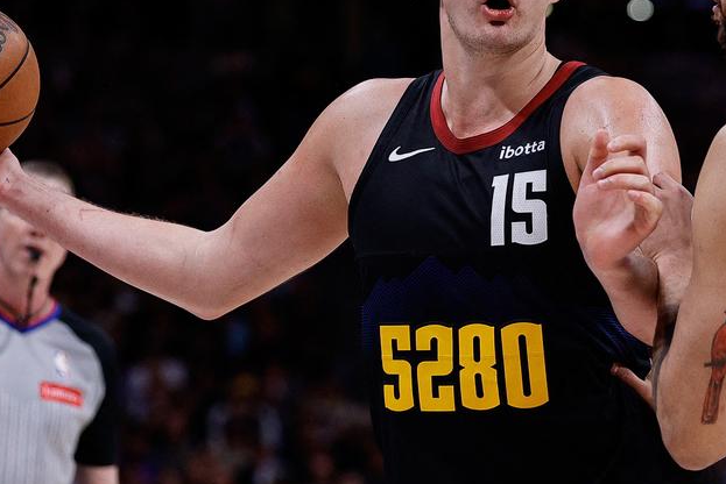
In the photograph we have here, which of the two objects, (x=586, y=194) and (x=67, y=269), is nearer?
(x=586, y=194)

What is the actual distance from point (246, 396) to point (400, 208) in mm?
10552

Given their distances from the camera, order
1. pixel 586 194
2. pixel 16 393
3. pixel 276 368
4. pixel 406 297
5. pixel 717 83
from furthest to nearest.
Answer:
pixel 717 83 > pixel 276 368 > pixel 16 393 > pixel 406 297 > pixel 586 194

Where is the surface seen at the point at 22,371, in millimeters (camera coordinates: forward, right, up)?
(5752, -1172, -447)

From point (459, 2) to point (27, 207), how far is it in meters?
1.22

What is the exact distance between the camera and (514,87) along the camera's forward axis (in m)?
3.93

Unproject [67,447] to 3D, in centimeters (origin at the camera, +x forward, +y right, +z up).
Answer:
(575, -102, -71)

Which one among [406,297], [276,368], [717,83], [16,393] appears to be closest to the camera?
[406,297]

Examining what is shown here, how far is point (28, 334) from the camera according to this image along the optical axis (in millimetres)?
5873

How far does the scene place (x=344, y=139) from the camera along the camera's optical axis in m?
4.16

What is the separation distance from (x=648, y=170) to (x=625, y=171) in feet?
0.92

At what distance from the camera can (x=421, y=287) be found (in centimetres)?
378

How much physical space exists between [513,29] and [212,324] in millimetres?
12064

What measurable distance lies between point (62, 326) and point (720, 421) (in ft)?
11.7

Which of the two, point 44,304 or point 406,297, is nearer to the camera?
point 406,297

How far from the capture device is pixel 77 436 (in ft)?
19.1

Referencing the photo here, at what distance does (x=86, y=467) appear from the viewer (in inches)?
232

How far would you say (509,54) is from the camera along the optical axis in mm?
3897

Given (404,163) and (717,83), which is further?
(717,83)

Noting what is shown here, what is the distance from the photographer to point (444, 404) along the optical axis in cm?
368

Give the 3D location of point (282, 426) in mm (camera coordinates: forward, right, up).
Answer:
(14278, -690, -1591)

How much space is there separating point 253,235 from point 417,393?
78 centimetres

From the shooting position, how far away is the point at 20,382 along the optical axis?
573 centimetres
